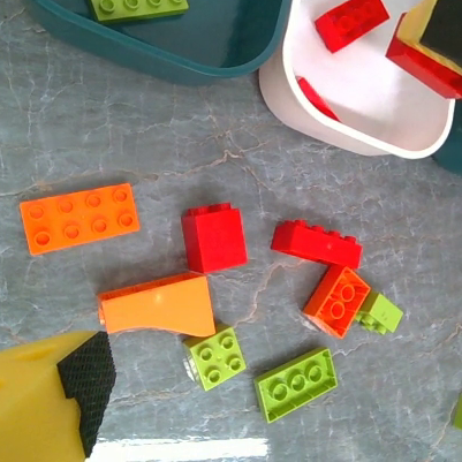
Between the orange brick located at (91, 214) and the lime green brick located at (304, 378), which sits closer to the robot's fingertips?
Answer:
The orange brick.
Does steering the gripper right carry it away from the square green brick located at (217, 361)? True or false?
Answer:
True.
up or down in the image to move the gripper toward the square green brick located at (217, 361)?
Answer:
Down.
